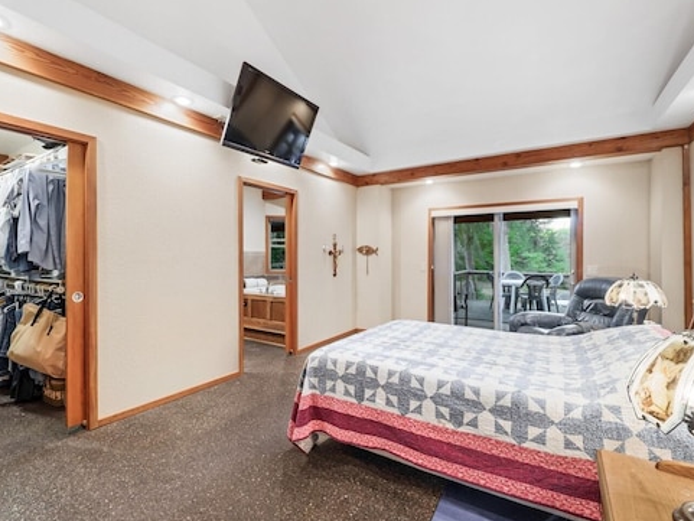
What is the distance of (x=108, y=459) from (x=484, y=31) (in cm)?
425

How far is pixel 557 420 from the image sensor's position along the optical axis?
1699 mm

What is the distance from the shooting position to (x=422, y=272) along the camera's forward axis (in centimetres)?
578

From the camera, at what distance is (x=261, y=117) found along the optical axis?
3.17 meters

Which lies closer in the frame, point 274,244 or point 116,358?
point 116,358

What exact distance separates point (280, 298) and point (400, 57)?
10.7ft

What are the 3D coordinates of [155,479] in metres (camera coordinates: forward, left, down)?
(1.98, 1.11, 1.26)

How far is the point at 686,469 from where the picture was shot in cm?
111

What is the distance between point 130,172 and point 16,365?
2.00 metres

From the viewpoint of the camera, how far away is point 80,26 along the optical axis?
2091mm

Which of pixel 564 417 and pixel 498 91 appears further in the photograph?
pixel 498 91

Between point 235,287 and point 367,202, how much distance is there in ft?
9.41

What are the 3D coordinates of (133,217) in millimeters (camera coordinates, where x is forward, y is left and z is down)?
(2732, 1702, -342)

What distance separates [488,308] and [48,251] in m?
5.29

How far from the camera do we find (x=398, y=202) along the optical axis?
597cm

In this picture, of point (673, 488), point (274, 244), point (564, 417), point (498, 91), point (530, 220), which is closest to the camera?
point (673, 488)

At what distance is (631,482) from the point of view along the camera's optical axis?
1062 mm

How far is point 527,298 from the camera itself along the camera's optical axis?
528 cm

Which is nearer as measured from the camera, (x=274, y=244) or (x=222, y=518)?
(x=222, y=518)

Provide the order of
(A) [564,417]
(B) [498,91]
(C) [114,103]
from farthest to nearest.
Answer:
(B) [498,91] > (C) [114,103] > (A) [564,417]

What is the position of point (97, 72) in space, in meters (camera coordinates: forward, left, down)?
(2.45, 1.79, -1.33)

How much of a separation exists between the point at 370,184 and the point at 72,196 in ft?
13.4

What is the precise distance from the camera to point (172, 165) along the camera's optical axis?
3.01 metres
